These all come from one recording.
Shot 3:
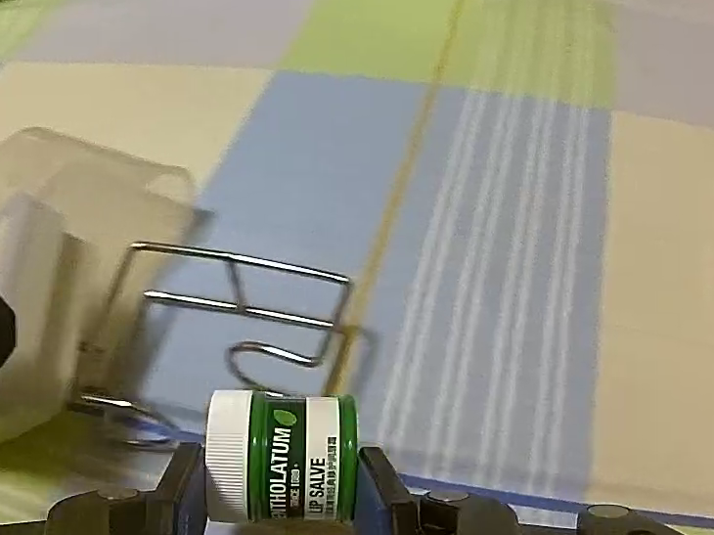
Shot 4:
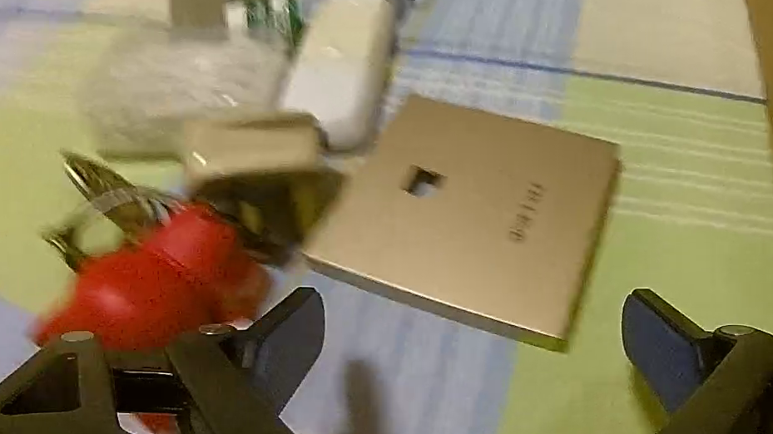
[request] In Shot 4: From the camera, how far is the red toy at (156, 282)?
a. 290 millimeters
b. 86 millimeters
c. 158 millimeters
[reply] c.
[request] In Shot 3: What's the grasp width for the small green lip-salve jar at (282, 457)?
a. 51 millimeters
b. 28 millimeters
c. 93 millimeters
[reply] b.
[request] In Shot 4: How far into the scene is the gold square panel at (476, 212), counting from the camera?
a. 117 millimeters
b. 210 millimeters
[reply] b.
